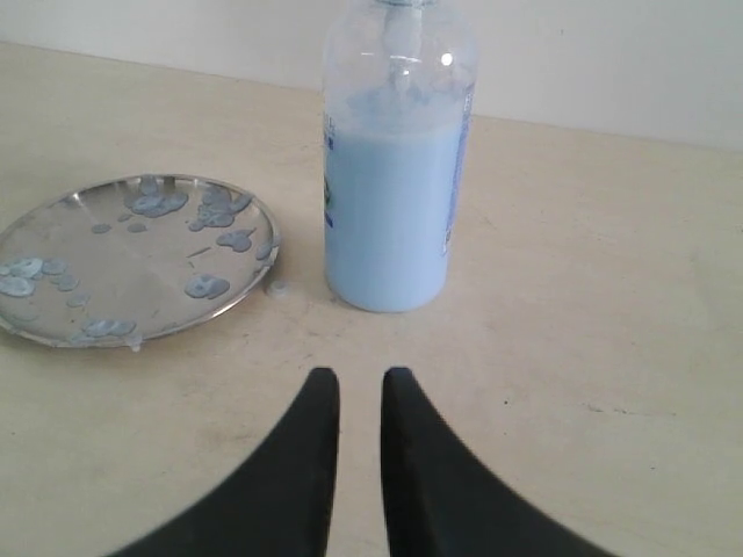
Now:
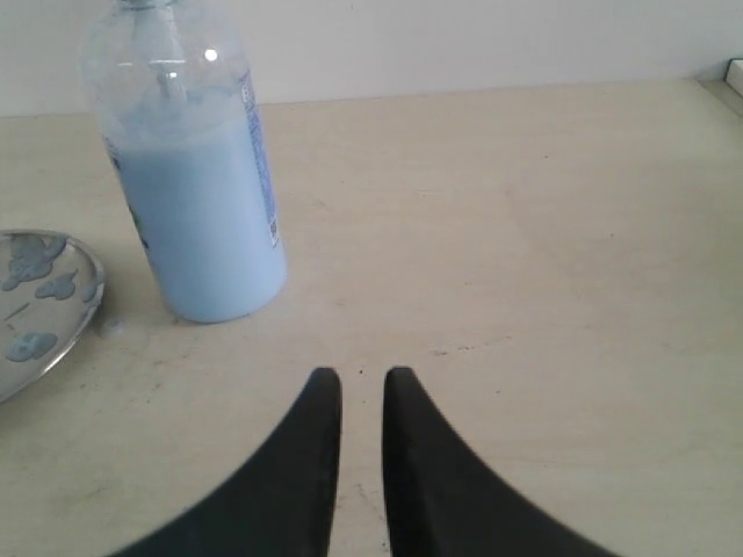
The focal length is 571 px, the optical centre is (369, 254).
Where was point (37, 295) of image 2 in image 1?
[218, 242]
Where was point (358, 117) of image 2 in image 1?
[540, 143]
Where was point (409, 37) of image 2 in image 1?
[616, 73]
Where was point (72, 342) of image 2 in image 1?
[244, 294]
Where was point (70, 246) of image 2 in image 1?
[253, 205]
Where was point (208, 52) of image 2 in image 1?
[445, 57]
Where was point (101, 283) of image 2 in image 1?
[276, 247]
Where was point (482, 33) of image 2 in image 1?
[699, 83]
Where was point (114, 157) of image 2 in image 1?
[330, 136]
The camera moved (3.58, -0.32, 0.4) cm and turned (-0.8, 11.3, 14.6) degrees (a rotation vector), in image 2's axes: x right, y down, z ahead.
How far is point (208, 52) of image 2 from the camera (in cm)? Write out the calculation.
In image 1: (445, 57)
Lens distortion: small
With the camera's turn undone = (445, 57) rotated by (0.8, -11.3, -14.6) degrees = (280, 49)
Disparity in x = 280 - 208 = 72 px
Pixels from centre = 280 - 369 = -89 px
Depth = (focal length × move right - pixels from centre × move ahead) / disparity = (571 × 3.58 - (-89) × 0.4) / 72 = (2044.18 - (-35.6)) / 72 = 2079.78 / 72 = 28.9 cm
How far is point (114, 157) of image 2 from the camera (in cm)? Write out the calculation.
In image 1: (330, 136)
Lens distortion: small
With the camera's turn undone = (330, 136) rotated by (0.8, -11.3, -14.6) degrees = (183, 152)
Disparity in x = 183 - 114 = 69 px
Pixels from centre = 183 - 369 = -186 px
Depth = (focal length × move right - pixels from centre × move ahead) / disparity = (571 × 3.58 - (-186) × 0.4) / 69 = (2044.18 - (-74.4)) / 69 = 2118.58 / 69 = 30.7 cm
